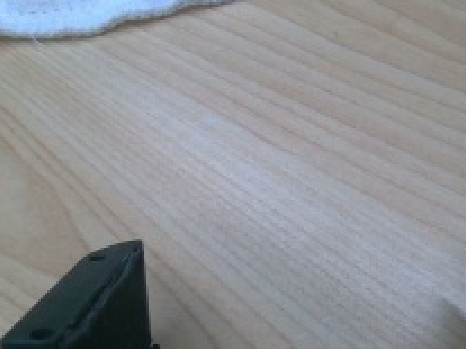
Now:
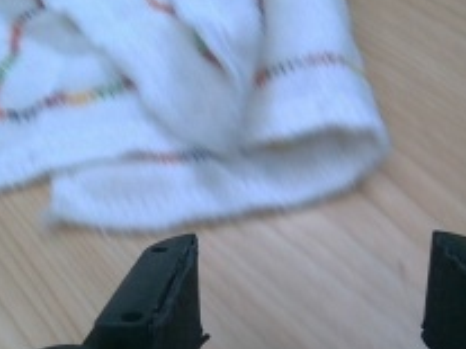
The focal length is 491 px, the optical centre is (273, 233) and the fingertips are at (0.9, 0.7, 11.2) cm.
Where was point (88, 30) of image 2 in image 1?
out of view
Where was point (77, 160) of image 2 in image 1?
out of view
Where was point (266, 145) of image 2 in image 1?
out of view
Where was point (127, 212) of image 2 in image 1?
[55, 20]
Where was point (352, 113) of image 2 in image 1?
out of view
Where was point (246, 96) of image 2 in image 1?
out of view
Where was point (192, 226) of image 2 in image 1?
[122, 25]
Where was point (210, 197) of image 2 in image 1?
out of view
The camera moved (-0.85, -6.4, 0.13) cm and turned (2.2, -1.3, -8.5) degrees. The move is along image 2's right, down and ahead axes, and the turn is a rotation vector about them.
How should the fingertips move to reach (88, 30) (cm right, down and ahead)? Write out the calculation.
Match in image 1: out of view, so can't triangulate
Depth by eye ≈ 18.0 cm
Right of the camera = (x - centre x) × depth / focal length = (88 - 273) × 18.0 / 491 = -6.8 cm
Down from the camera = (y - centre y) × depth / focal length = (30 - 233) × 18.0 / 491 = -7.4 cm
From the fingertips = (right, down, depth) - fingertips = (-6.8, -7.4, 18.0) - (0.9, 0.7, 11.2) = (-7.7, -8.1, 6.8) cm
Between the fingers? no
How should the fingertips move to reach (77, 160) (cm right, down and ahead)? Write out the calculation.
Match in image 1: out of view, so can't triangulate
Depth by eye ≈ 16.4 cm
Right of the camera = (x - centre x) × depth / focal length = (77 - 273) × 16.4 / 491 = -6.5 cm
Down from the camera = (y - centre y) × depth / focal length = (160 - 233) × 16.4 / 491 = -2.4 cm
From the fingertips = (right, down, depth) - fingertips = (-6.5, -2.4, 16.4) - (0.9, 0.7, 11.2) = (-7.4, -3.1, 5.2) cm
Between the fingers? no
